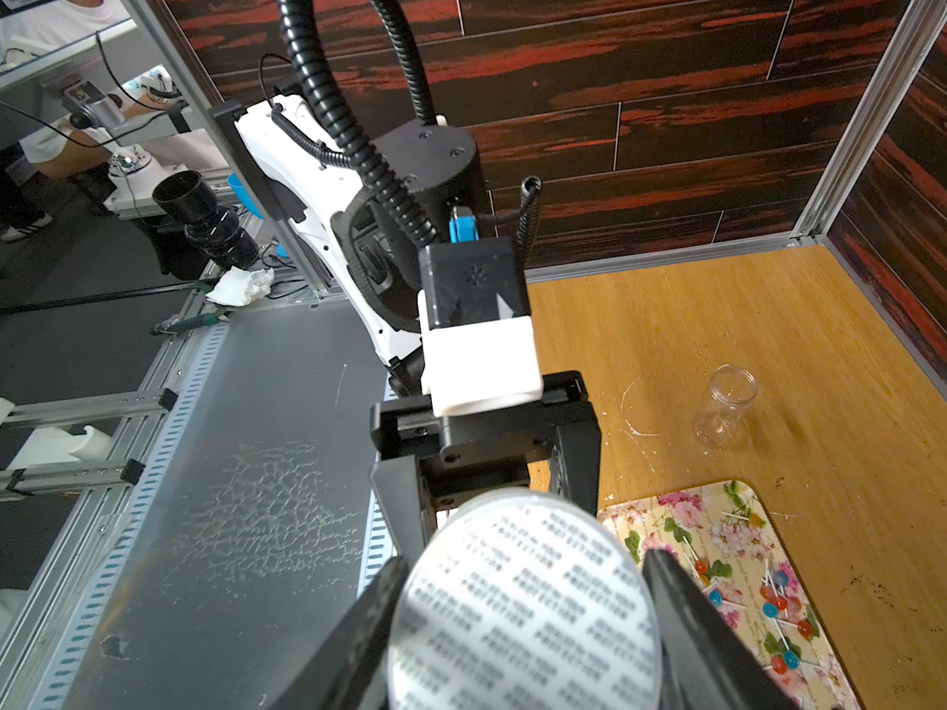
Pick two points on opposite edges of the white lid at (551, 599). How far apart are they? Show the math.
True size ≈ 4.8 cm
Edge pixels: (400, 599), (650, 599)
Size in the image = 650 - 400 = 250 px
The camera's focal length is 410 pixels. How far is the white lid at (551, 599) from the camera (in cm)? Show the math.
Distance = focal length · true size / size in the image = 410 · 4.8 / 250 = 7.9 cm
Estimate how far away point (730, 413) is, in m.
0.511
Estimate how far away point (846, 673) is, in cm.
42.5
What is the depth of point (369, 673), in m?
0.077
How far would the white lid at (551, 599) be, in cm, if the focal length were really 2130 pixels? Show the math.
Distance = focal length · true size / size in the image = 2130 · 4.8 / 250 = 40.9 cm
